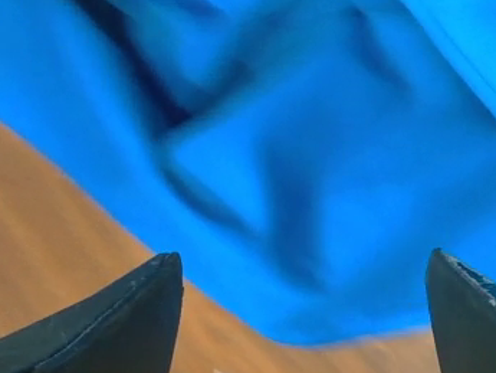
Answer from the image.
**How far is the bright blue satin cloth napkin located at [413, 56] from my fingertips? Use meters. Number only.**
0.125

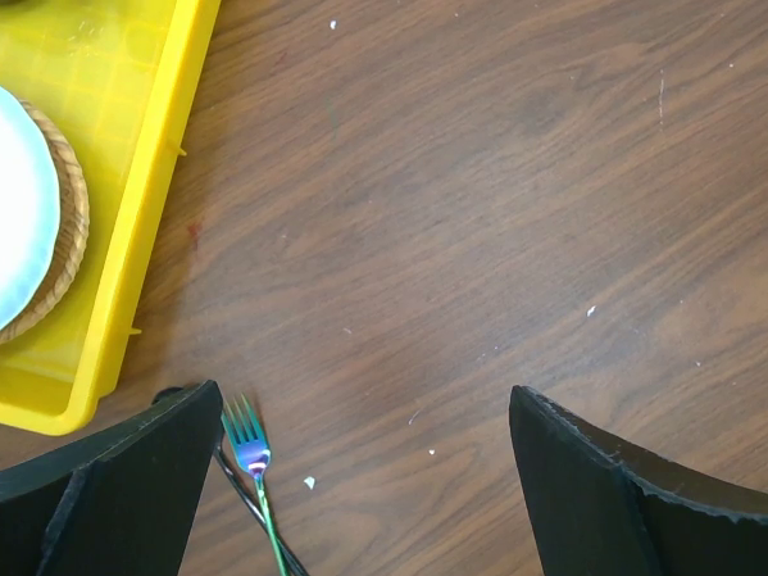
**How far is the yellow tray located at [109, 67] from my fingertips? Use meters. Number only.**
0.334

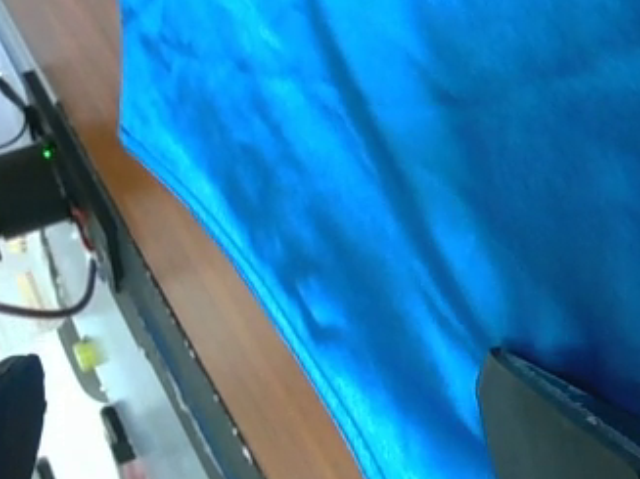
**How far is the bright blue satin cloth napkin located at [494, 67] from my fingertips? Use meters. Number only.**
0.069

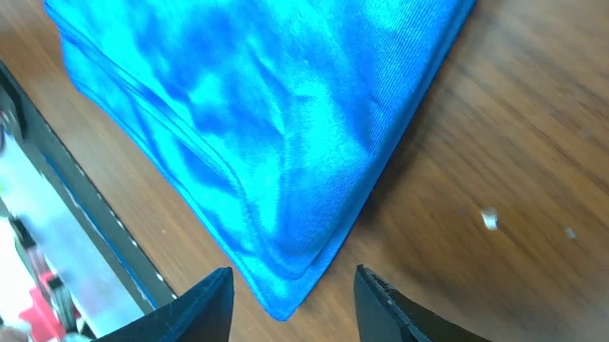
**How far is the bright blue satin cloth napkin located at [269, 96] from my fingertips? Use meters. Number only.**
0.069

